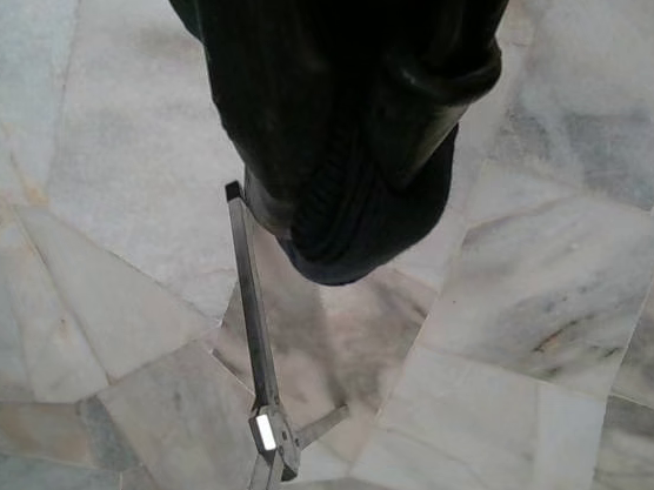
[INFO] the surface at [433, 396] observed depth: 31 inches.
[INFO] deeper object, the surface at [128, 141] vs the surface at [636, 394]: The surface at [636, 394].
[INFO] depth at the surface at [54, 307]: 30 inches.
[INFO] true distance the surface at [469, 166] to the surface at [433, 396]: 15 inches.
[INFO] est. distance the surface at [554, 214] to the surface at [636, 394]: 14 inches.
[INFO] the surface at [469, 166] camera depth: 27 inches.
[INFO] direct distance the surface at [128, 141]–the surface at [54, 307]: 12 inches.
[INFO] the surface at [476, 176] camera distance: 27 inches.
